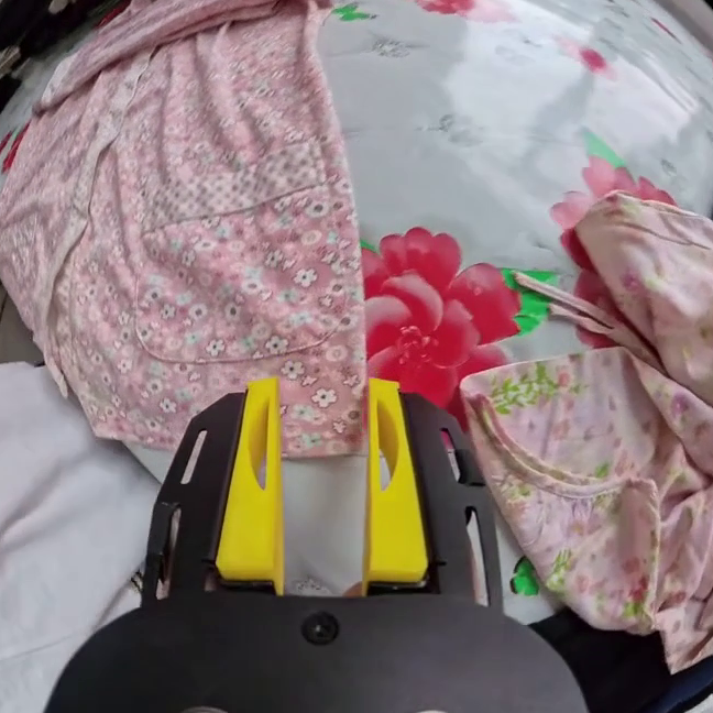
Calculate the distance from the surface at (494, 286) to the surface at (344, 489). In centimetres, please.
Close to 14.9 cm.
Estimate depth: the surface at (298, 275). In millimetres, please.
The camera is 173 mm from the surface at (298, 275).
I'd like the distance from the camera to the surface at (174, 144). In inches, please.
I'd estimate 7.5 in.
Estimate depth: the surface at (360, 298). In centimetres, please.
I'd say 16.9 cm.
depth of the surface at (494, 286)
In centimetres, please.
I'd say 17.6 cm.
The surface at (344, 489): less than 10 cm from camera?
Nope.
